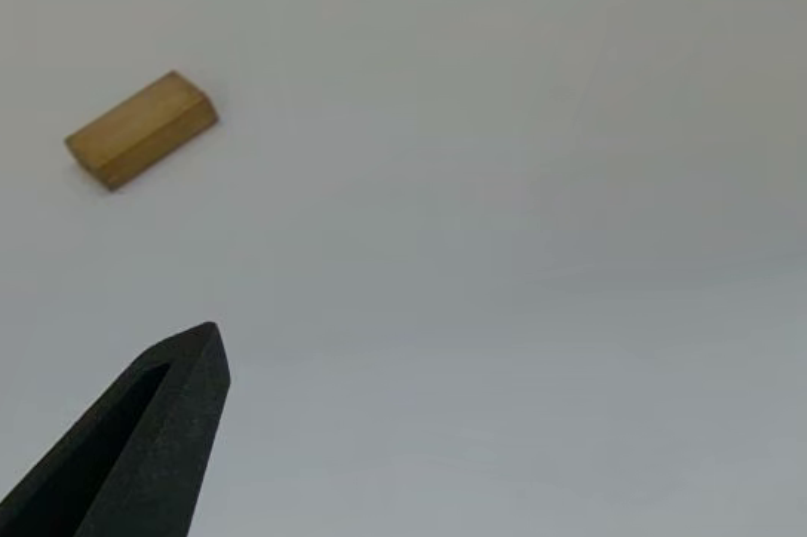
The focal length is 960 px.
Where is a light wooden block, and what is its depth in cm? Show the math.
Position in the image: (159, 119)
Edge pixels: (85, 168), (201, 90)
Size in pixels = √((201 - 85)² + (168 - 90)²) = 140 px
Physical size ≈ 5.8 cm
Depth = focal length · physical size / size in pixels = 960 · 5.8 / 140 = 39.8 cm
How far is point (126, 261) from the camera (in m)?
0.378
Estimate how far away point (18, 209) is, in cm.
39.8
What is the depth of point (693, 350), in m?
0.337
